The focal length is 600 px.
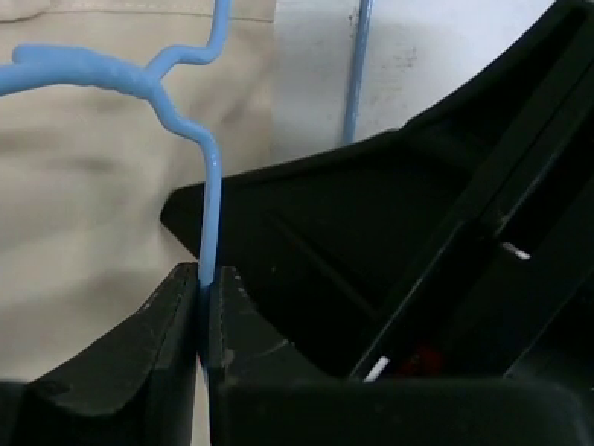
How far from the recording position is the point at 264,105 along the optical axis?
0.21 m

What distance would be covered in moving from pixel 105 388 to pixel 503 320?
0.08 meters

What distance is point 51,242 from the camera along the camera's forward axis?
16.3 centimetres

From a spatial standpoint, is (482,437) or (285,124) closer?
(482,437)

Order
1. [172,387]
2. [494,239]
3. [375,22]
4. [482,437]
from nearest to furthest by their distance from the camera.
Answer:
[482,437]
[172,387]
[494,239]
[375,22]

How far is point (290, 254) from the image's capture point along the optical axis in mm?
157

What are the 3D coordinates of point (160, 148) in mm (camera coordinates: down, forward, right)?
(-23, 178, -42)

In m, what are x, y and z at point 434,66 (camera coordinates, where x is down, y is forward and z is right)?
(-0.066, 0.257, 0.058)

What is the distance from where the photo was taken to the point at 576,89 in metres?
0.12

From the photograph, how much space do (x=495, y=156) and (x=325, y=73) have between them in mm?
119

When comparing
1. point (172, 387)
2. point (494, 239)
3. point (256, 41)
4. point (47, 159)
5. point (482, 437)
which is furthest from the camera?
point (256, 41)

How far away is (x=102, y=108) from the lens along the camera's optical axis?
16.3 cm

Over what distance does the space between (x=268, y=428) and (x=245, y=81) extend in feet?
0.58

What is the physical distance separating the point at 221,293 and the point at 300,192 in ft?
0.15

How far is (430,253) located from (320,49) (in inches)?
4.90

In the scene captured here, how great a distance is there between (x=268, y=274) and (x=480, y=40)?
16.9 cm

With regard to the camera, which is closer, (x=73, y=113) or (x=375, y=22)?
(x=73, y=113)

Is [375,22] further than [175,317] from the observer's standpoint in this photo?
Yes

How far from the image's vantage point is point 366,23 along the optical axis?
0.774 ft

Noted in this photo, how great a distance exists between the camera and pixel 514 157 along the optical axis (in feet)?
0.40

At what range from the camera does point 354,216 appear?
149 mm

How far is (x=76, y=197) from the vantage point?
164 mm

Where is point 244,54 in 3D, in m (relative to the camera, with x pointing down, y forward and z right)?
(-0.057, 0.198, -0.018)
